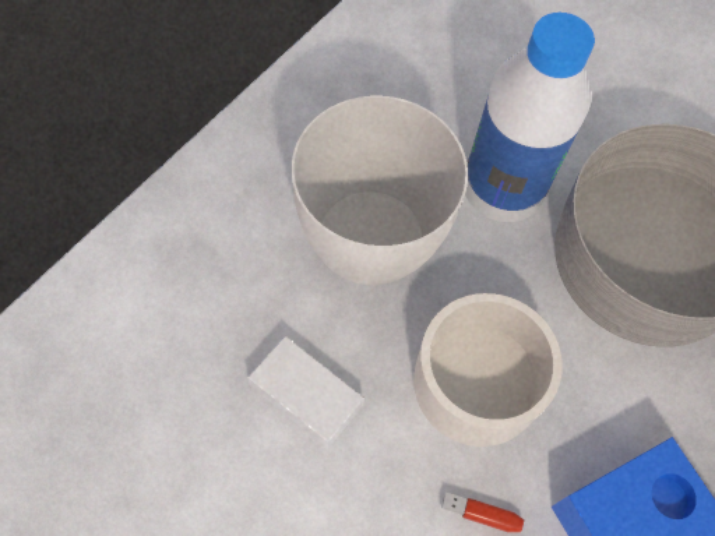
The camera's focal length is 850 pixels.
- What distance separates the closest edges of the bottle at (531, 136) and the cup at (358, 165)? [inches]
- ~0.8 inches
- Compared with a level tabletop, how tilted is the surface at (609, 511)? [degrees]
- ~0°
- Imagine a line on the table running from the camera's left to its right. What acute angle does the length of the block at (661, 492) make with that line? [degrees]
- ~62°
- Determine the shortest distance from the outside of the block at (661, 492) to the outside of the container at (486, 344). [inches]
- ~1.6 inches
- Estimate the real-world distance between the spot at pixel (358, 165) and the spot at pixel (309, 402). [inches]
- ~5.8 inches
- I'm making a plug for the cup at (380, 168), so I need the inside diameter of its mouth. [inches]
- ~3.5 inches
